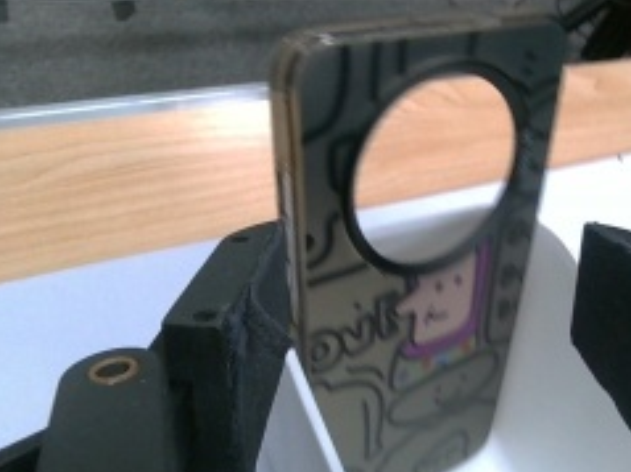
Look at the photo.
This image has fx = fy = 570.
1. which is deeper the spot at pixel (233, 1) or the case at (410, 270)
the spot at pixel (233, 1)
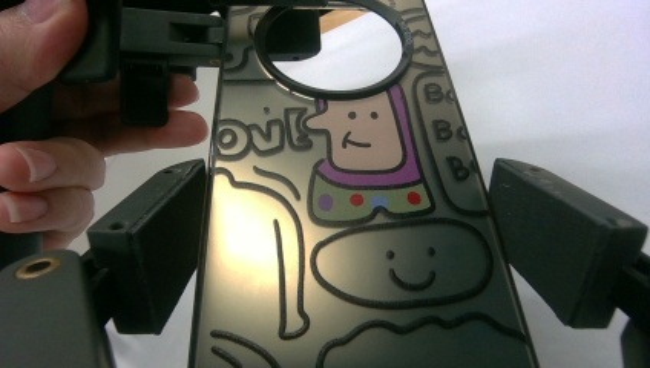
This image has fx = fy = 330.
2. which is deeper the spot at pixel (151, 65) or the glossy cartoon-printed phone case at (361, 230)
the spot at pixel (151, 65)
